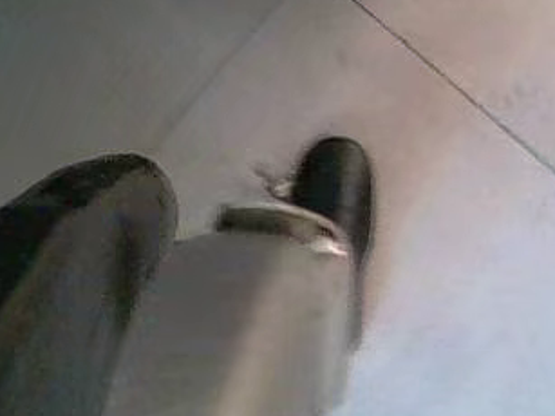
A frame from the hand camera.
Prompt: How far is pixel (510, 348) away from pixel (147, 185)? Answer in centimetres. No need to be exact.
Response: ~57 centimetres

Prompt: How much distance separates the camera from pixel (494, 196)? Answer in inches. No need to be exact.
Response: ~24 inches

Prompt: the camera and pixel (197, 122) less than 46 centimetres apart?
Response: no

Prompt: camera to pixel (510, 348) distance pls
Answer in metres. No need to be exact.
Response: ~0.61 metres

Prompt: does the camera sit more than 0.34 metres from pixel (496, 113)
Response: yes

